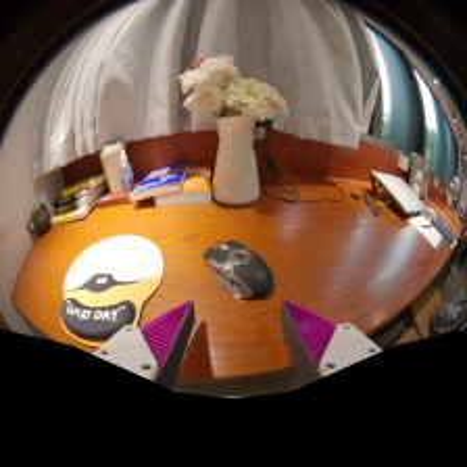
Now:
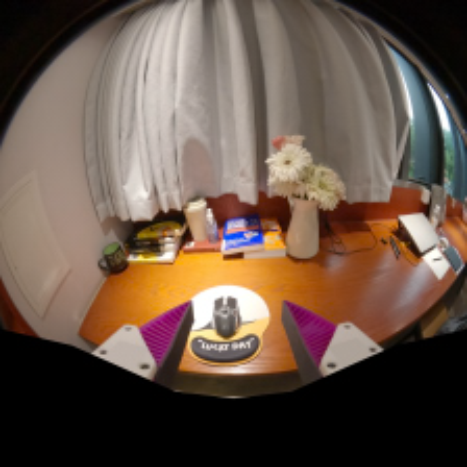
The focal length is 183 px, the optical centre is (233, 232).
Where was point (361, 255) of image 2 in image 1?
[324, 206]
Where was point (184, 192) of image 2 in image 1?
[99, 134]
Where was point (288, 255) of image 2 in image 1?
[215, 200]
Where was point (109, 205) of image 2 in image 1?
[42, 163]
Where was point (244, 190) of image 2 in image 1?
[159, 121]
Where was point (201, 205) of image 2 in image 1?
[115, 147]
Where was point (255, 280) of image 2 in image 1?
[161, 228]
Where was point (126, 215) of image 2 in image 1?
[47, 166]
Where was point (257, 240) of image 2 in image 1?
[173, 181]
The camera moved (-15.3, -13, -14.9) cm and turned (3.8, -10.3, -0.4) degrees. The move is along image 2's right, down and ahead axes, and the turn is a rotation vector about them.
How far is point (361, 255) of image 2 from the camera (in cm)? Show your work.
Match in image 1: (324, 206)
Lens distortion: too large to triangulate
Depth by eye ≈ 56.6 cm
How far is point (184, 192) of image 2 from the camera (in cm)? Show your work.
Match in image 1: (99, 134)
Lens distortion: too large to triangulate
Depth by eye ≈ 58.6 cm
